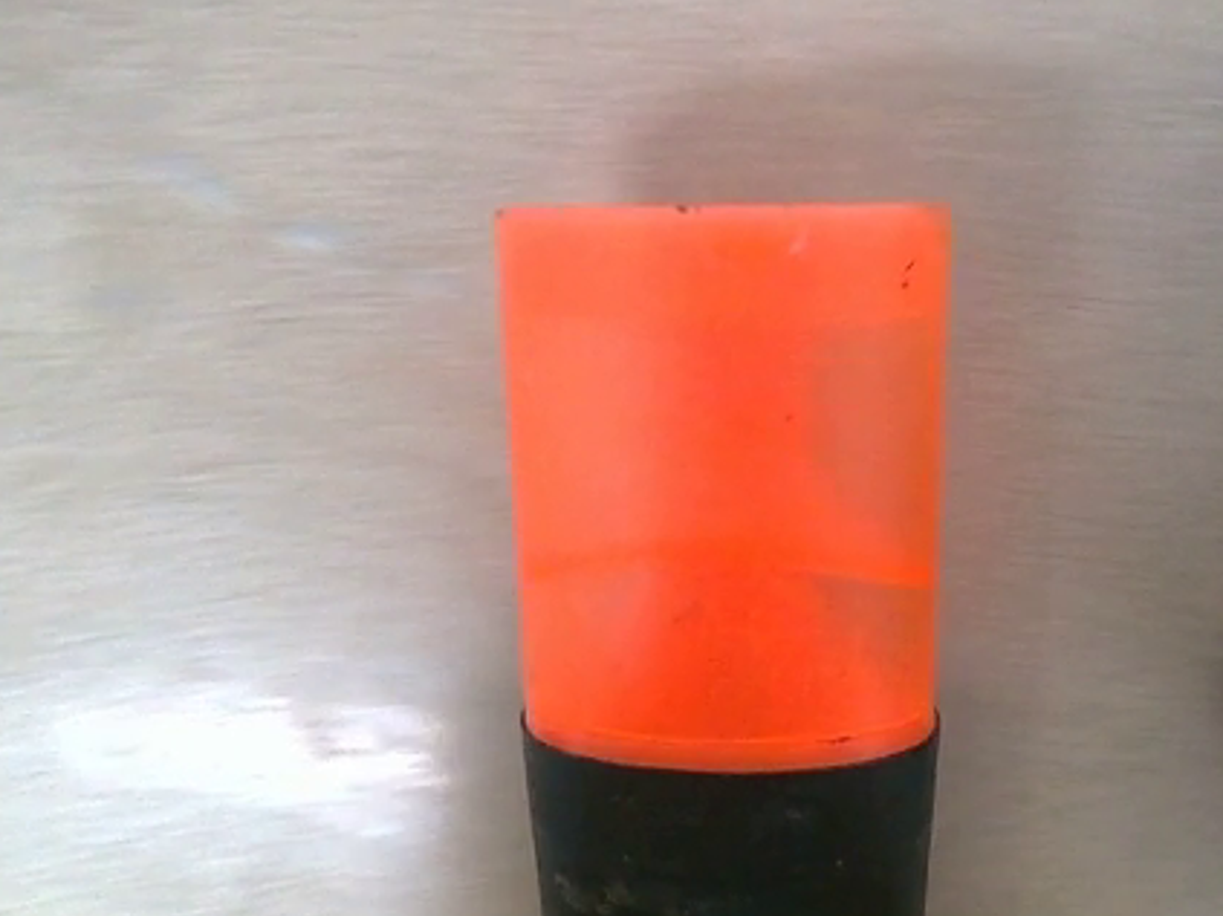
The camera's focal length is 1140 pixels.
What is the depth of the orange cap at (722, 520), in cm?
6.3
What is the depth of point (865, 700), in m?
0.067
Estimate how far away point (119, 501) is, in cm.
8.6
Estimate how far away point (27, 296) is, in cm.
8.1
